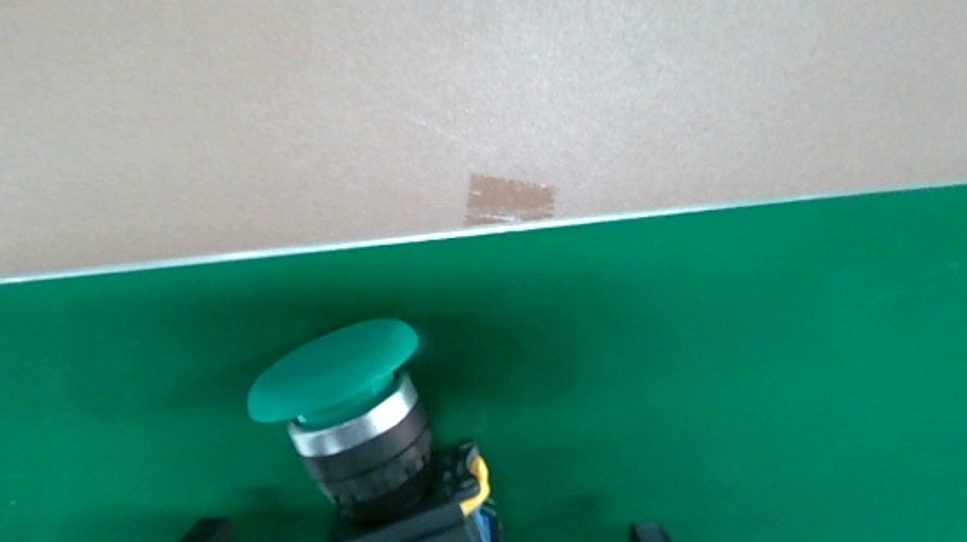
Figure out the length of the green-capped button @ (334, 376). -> about 4.3 cm
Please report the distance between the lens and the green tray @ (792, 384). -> about 16.5 cm
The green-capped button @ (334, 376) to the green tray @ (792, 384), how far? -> about 11.1 cm
